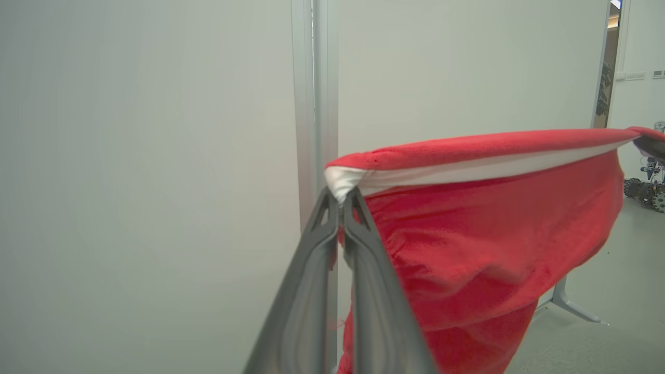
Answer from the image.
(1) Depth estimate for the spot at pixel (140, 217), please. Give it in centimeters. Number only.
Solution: 30.1
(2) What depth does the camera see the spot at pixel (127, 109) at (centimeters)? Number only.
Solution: 27.5
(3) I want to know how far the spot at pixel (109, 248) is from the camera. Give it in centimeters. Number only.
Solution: 29.3
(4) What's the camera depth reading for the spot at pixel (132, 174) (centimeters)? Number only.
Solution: 29.1
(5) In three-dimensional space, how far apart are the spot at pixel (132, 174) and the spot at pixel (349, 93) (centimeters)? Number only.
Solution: 31.2
